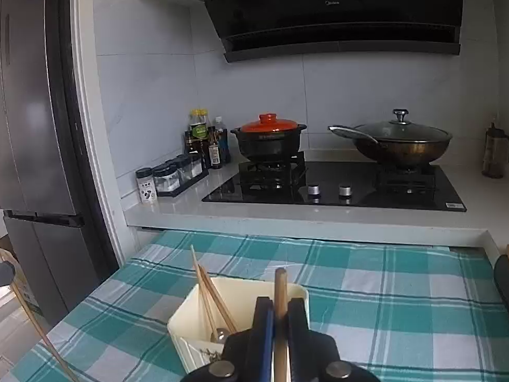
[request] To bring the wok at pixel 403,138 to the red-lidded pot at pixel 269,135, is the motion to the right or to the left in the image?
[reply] left
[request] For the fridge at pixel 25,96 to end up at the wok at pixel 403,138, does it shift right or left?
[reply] right
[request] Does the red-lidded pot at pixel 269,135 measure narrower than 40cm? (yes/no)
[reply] Yes.
